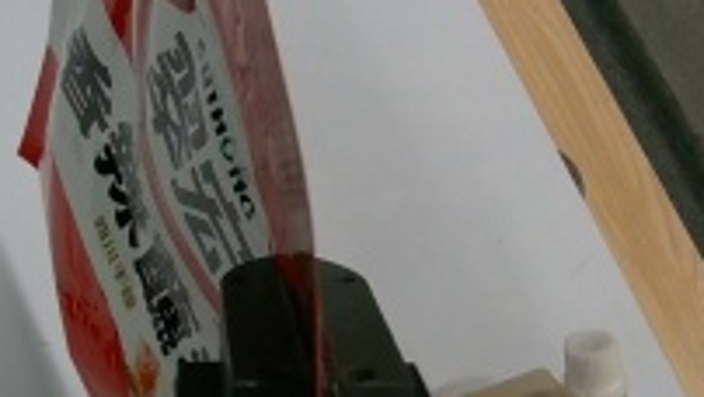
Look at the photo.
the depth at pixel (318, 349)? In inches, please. 3.3 in.
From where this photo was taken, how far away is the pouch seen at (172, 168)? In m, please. 0.144 m.
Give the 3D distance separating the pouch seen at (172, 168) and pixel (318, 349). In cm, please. 7.1 cm.
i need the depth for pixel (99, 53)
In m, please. 0.164 m.
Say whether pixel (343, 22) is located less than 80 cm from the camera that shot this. Yes.
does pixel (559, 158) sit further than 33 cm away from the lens Yes.
